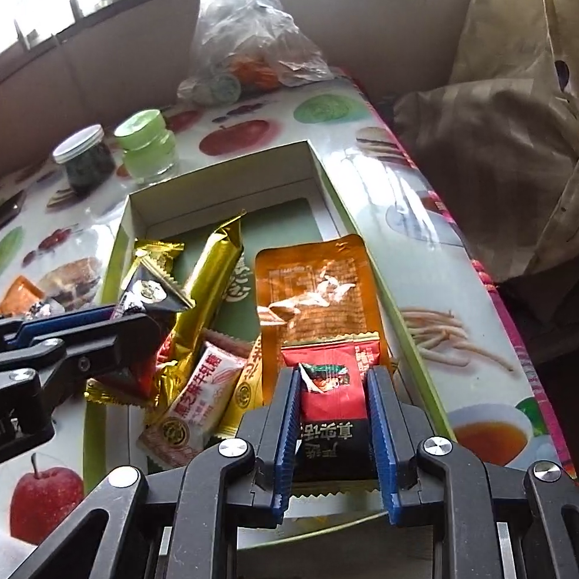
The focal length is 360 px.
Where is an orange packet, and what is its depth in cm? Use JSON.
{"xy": [316, 290], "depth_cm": 16.0}
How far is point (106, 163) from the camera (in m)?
0.356
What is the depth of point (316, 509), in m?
0.125
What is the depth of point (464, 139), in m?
0.491
